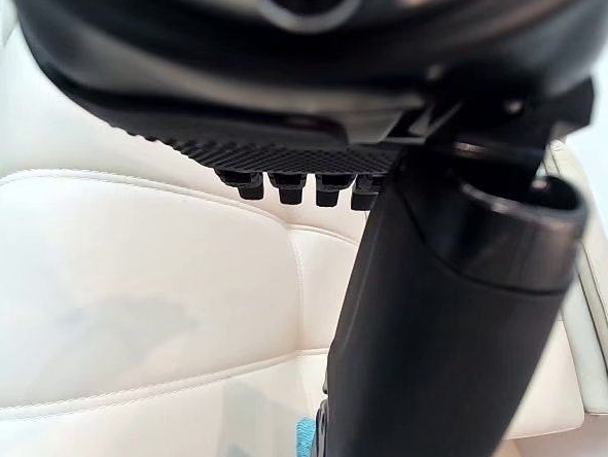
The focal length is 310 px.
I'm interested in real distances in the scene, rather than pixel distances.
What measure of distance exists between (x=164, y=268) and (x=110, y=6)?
27.5cm

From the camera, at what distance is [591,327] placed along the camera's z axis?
603 mm

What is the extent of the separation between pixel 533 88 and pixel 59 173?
0.345m

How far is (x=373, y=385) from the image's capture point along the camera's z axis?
0.060m

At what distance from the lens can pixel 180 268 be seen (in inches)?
11.53

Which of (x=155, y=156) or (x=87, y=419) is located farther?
(x=155, y=156)

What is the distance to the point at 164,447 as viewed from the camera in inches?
9.61

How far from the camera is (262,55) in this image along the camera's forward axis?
45 millimetres

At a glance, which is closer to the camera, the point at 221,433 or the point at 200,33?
the point at 200,33

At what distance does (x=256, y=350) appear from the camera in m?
0.315

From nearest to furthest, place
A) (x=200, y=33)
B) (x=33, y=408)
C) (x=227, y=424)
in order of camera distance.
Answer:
(x=200, y=33)
(x=33, y=408)
(x=227, y=424)

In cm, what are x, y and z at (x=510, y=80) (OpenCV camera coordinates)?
(3.1, -2.2, 4.5)

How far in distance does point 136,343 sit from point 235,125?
0.881ft

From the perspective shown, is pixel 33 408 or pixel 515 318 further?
pixel 33 408

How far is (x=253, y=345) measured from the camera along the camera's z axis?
31.4 centimetres

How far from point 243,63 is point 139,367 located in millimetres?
284

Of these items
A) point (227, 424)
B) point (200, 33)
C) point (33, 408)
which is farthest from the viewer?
point (227, 424)

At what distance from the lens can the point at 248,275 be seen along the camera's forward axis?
333 millimetres

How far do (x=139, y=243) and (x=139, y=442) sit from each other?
0.535ft

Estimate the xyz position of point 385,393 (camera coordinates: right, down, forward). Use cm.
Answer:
(1.6, 3.3, 5.8)

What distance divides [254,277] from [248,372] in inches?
3.78

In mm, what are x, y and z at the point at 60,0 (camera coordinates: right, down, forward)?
(-31, -29, 41)

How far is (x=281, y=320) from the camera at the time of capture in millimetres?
349
